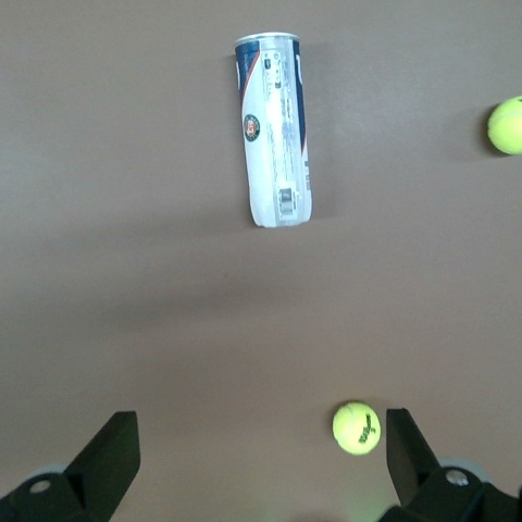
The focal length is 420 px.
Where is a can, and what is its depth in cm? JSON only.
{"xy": [270, 76], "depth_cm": 45.3}
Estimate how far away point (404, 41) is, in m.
0.508
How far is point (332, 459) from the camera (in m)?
0.661
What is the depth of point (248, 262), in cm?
58.0
